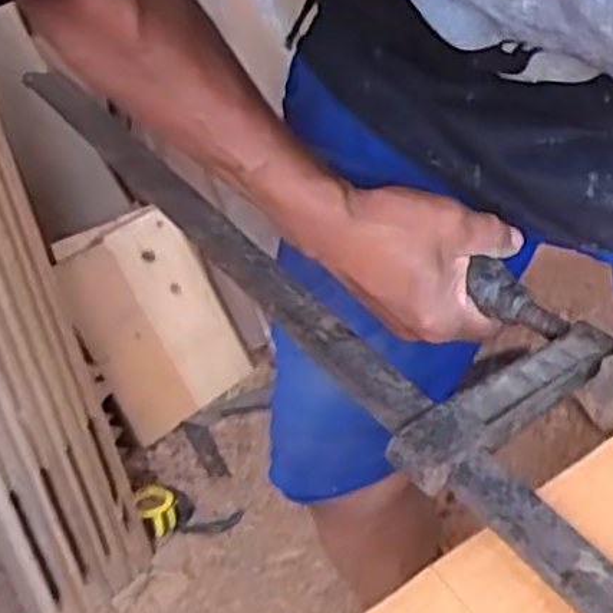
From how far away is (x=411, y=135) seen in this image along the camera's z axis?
21.71 inches

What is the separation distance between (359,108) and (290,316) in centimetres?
16.2

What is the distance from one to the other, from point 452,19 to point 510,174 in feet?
0.557

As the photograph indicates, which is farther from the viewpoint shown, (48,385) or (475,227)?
(48,385)

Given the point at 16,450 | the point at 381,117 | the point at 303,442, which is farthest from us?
the point at 16,450

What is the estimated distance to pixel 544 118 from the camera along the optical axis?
0.498 m

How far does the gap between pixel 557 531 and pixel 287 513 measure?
31.41 inches

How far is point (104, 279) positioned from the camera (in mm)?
1218

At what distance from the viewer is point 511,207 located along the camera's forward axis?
1.798 ft

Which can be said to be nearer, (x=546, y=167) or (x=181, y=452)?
(x=546, y=167)

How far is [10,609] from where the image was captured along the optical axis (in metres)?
1.088

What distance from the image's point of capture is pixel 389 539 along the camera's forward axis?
753 mm

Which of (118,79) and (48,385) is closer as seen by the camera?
(118,79)

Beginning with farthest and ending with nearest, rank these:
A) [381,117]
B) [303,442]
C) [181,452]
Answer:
[181,452] > [303,442] > [381,117]

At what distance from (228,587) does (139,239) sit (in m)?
0.489

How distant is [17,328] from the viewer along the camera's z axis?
0.924 meters

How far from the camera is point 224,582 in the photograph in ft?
3.498

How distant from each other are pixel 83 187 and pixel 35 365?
40.0 cm

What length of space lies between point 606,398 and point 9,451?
0.670m

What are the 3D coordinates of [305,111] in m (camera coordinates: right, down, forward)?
(-0.001, -0.127, 0.575)

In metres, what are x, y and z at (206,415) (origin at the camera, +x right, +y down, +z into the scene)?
(-0.141, 0.155, 1.299)

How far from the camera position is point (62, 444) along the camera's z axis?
0.976 m

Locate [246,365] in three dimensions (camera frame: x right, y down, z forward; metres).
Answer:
(-0.088, 0.087, 1.350)
